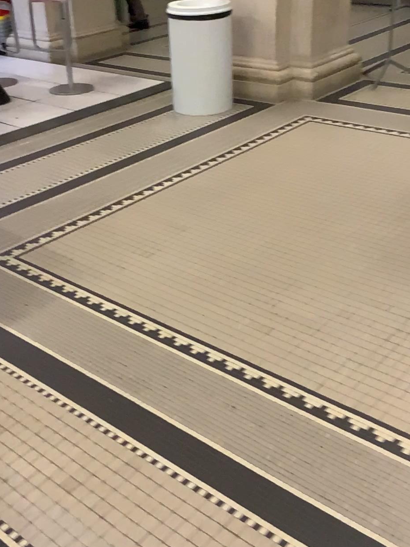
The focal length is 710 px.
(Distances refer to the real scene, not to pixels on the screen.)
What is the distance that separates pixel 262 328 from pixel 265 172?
1624 mm

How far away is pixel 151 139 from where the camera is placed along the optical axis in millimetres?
4660

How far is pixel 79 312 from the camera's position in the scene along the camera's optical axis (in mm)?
2786

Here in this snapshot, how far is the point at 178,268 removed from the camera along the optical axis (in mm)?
3059

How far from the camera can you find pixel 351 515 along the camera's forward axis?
1850 mm

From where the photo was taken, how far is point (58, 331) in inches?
105

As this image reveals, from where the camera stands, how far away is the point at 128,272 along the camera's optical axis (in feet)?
10.0

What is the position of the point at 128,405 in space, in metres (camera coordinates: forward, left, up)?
(2.26, 0.24, -0.42)

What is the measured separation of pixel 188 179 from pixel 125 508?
2.42 metres

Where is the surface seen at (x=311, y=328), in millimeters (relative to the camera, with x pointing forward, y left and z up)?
(2623, -391, -202)

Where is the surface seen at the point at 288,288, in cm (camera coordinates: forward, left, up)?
(288, -34, -6)

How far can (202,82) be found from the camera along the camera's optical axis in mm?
4922

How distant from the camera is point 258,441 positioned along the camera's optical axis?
6.90ft

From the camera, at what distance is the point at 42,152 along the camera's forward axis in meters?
4.54

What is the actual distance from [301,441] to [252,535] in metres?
0.38
